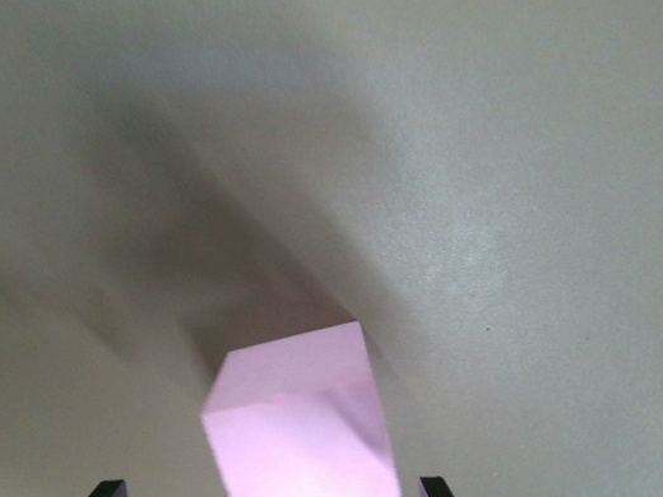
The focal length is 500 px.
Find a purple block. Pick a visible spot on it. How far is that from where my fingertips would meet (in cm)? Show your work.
Where the fingertips would meet: pixel (275, 484), depth ≈ 16.4 cm
Purple block: pixel (295, 424), depth ≈ 16.6 cm
Ahead = object depth − fingertip depth = 16.6 − 16.4 = 0.2 cm
Right of the fingertips ≈ 0.6 cm
Down from the fingertips ≈ -1.9 cm
Straight-line distance = √(ahead² + right² + down²) = √(0.2² + 0.6² + (-1.9)²) = 2.0 cm
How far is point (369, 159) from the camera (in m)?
0.196
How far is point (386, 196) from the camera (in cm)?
20.0
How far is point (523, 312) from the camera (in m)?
0.212
